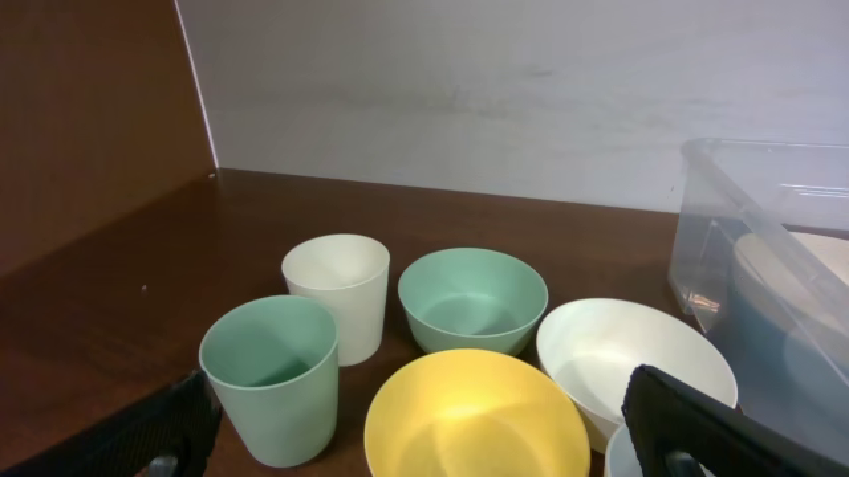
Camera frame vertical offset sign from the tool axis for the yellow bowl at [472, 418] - down
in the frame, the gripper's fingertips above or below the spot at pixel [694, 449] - above
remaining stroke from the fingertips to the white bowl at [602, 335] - 203 mm
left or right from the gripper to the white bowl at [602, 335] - right
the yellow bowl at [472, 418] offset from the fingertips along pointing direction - 135 mm
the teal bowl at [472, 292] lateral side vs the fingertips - right
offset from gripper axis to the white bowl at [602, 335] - 141 mm right, then 147 mm down
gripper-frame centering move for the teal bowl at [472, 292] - 44 mm right, then 153 mm down
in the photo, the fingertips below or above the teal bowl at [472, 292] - below
